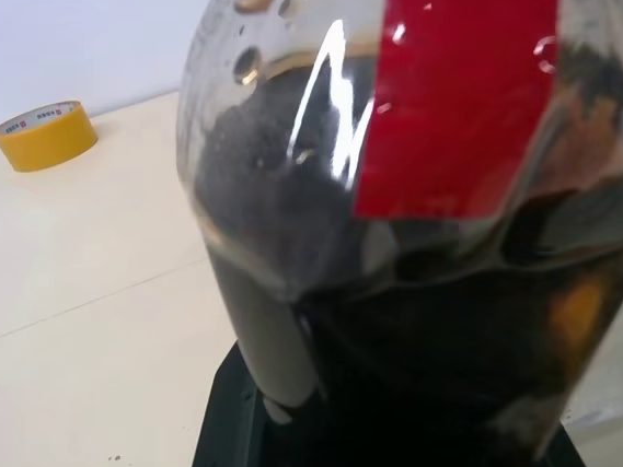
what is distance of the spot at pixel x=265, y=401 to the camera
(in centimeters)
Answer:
6.3 cm
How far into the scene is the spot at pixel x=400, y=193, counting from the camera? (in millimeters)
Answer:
88 mm
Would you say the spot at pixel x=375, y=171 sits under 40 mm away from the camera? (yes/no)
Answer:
no
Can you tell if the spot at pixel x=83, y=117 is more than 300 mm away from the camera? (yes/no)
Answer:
yes
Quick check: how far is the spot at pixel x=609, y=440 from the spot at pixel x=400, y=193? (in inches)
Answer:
4.5 in
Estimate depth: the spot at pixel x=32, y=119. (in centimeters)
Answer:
46.7 cm
